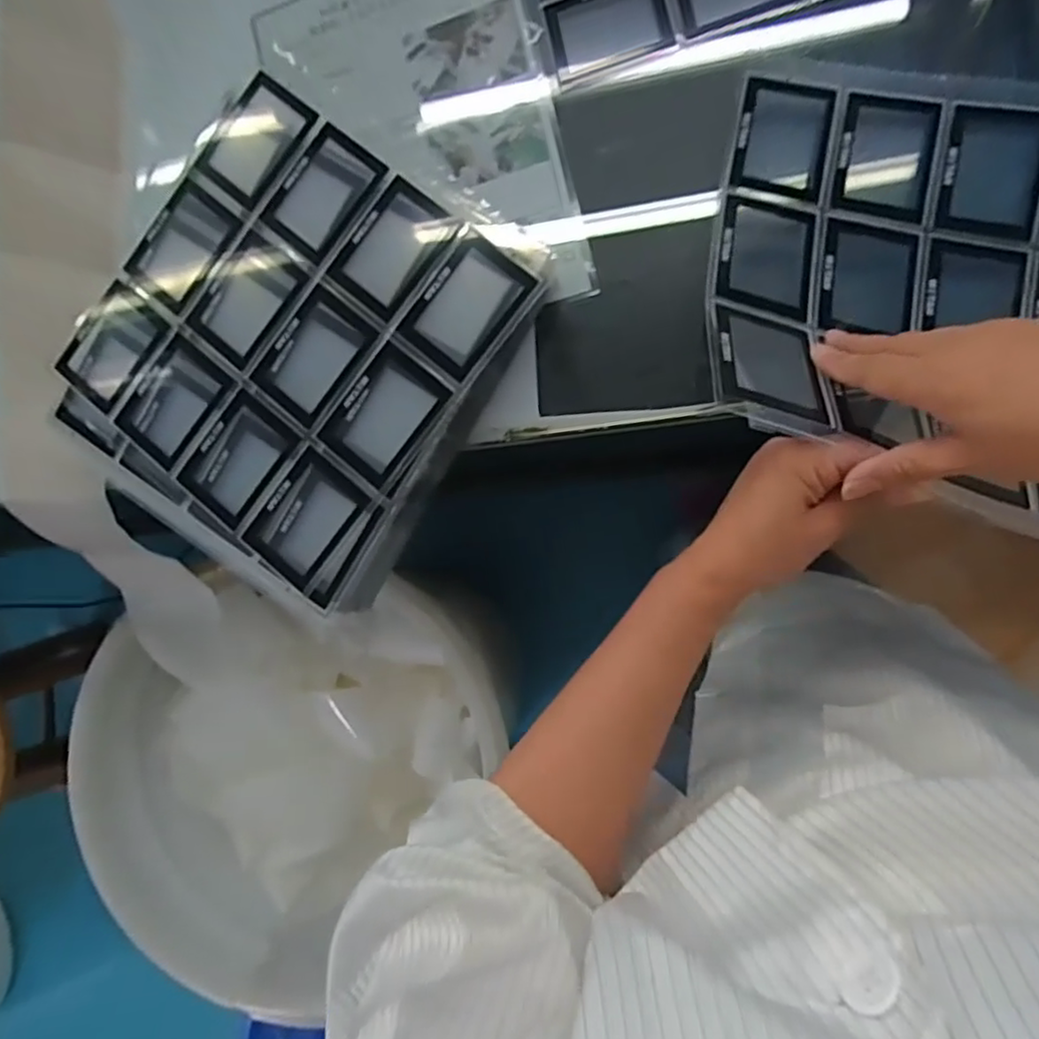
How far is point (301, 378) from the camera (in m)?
0.468
